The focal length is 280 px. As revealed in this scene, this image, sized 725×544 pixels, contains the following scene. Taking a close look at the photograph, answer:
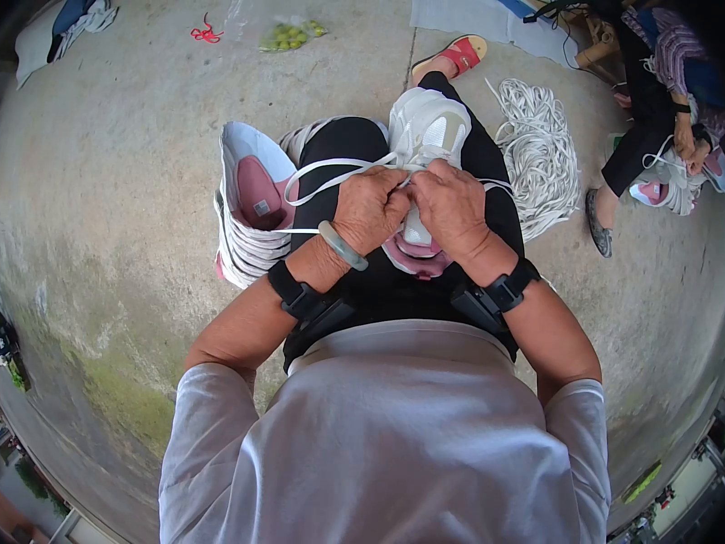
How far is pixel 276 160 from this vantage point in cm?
48.3

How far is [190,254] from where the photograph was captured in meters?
0.770

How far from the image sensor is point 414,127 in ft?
1.062

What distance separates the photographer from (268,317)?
256mm

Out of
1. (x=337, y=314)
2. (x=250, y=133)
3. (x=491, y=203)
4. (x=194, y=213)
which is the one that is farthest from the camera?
(x=194, y=213)

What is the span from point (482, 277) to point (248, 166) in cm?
43.8

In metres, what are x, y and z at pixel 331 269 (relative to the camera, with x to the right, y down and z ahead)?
(-0.029, -0.003, 0.269)

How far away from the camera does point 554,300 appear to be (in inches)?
9.35

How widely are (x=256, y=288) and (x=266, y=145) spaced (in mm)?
334

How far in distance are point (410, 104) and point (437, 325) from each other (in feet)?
0.990

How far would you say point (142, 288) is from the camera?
805 mm

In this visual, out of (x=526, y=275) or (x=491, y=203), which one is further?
(x=491, y=203)

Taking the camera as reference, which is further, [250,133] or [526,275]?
[250,133]

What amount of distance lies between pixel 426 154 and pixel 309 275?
20.0 cm

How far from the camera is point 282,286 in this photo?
26.3cm

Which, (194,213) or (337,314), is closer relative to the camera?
(337,314)

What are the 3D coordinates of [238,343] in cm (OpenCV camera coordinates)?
(-12.1, 7.0, 24.7)

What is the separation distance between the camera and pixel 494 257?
26.2 cm

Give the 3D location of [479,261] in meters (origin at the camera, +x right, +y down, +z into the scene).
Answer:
(0.121, -0.011, 0.270)

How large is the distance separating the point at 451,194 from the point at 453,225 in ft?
0.102

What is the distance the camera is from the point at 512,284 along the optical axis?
0.821 ft

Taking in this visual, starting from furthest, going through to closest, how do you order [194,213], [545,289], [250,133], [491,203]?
[194,213]
[250,133]
[491,203]
[545,289]

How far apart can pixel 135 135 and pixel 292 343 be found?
0.974m
